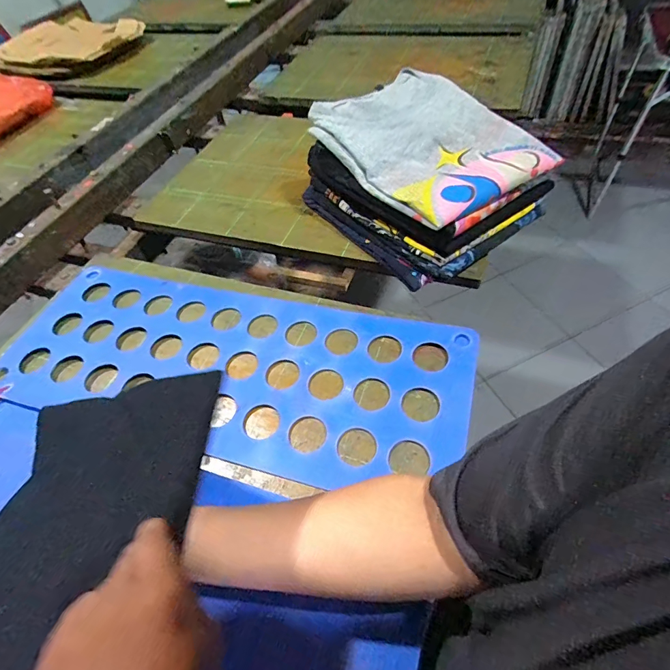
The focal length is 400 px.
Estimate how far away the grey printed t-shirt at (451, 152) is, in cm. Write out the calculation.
Edge pixels: (309, 111), (562, 160)
Actual size ≈ 35.7 cm
Apparent size = sqrt((562 - 309)^2 + (160 - 111)^2) = 258 px
Depth = focal length * actual size / apparent size = 400 * 35.7 / 258 = 55.3 cm
